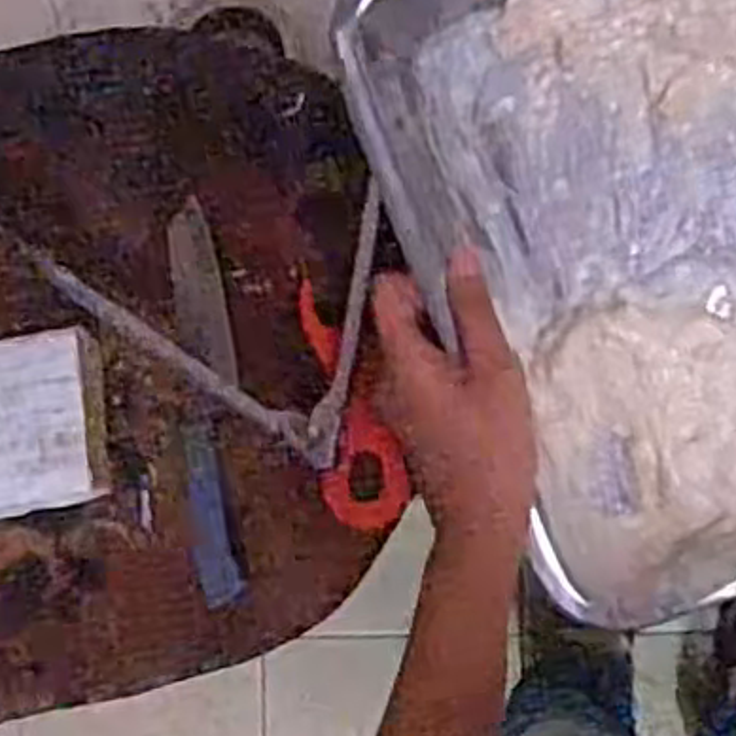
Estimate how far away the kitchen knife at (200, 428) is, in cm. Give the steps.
Edge pixels: (195, 199), (225, 609)
Actual size across the line of sight ≈ 18.9 cm
Size in the image = √((225 - 195)² + (609 - 199)²) = 411 px
Focal length ≈ 1180 px
Distance from the camera = focal length · actual size / size in the image = 1180 · 18.9 / 411 = 54.3 cm
